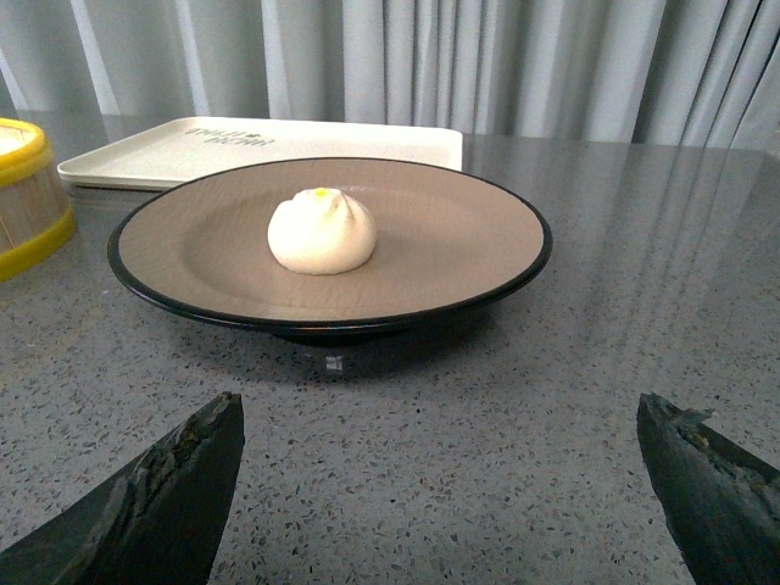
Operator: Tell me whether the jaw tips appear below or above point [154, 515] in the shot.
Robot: above
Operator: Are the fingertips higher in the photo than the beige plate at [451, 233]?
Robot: no
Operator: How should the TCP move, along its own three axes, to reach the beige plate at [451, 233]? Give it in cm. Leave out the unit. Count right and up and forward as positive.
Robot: [2.8, -4.4, 20.0]
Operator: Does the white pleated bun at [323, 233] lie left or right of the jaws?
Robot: left
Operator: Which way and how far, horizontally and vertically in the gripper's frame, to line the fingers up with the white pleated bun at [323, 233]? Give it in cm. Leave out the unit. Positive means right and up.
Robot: [-4.2, -2.5]
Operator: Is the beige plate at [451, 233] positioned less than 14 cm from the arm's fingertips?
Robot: no
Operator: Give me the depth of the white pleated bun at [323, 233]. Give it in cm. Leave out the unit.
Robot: 24.5
